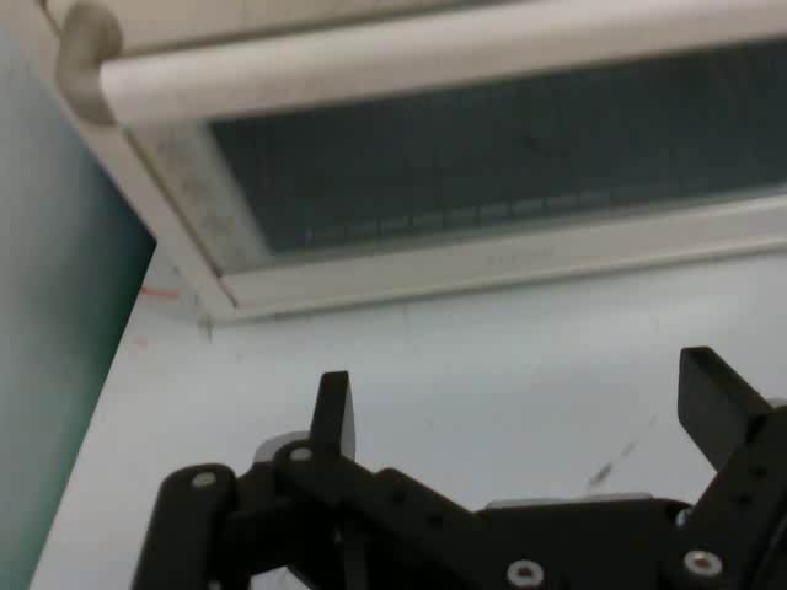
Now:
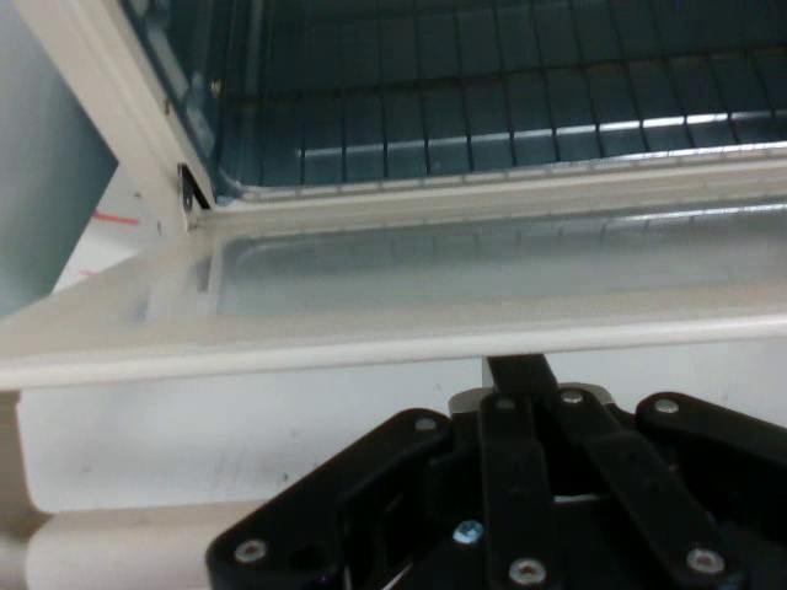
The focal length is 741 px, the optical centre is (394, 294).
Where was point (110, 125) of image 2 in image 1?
[171, 256]
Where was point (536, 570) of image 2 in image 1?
on the gripper
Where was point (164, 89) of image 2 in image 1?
[211, 224]
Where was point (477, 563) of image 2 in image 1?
on the gripper
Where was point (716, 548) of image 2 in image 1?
on the gripper
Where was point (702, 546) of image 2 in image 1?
on the gripper
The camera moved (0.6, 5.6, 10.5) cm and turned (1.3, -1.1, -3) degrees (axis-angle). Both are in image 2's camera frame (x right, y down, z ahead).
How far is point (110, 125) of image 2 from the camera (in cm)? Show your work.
Match in image 1: (171, 256)
Lens distortion: small
With the camera's turn undone = (171, 256) rotated by (-1.3, 1.1, 3) degrees = (188, 262)
Disparity in y = 262 - 125 = 137 px
Pixels from centre = 262 - 294 = -32 px
Depth = (focal length · move down - pixels from centre · move ahead) / disparity = (741 · 5.6 - (-32) · 10.5) / 137 = (4149.6 - (-336)) / 137 = 4485.6 / 137 = 32.7 cm
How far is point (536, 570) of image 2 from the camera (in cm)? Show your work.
Match in image 1: it moves with the camera, so can't triangulate
Depth by eye ≈ 9.5 cm
